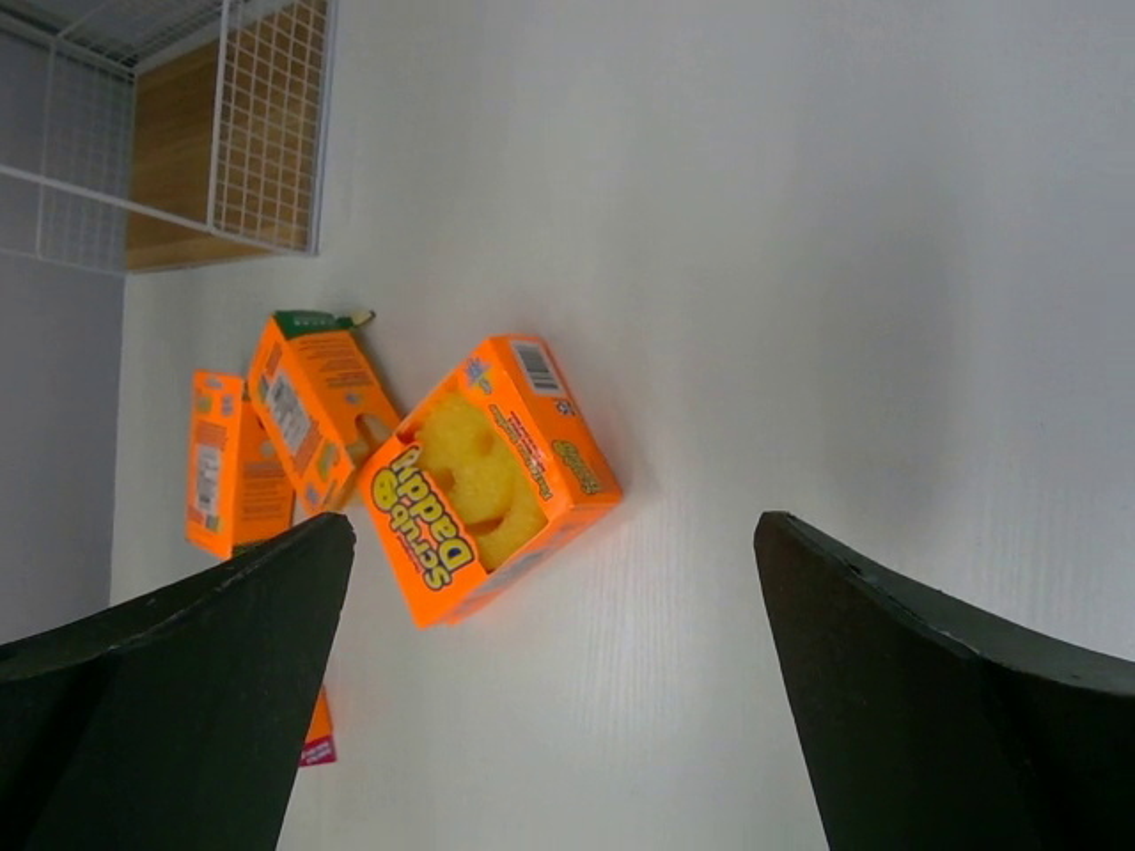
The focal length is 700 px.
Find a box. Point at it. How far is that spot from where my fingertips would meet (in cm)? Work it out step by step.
Where the fingertips would meet: at (549, 526), depth ≈ 14.9 cm
Box: at (488, 481), depth ≈ 35.9 cm
Forward = object depth − fingertip depth = 35.9 − 14.9 = 21.0 cm
Right of the fingertips ≈ -3.7 cm
Down from the fingertips ≈ 0.6 cm
Distance = √(forward² + right² + down²) = √(21.0² + (-3.7)² + 0.6²) = 21.3 cm
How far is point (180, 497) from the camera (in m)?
0.623
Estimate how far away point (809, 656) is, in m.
0.120
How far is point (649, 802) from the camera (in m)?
0.342
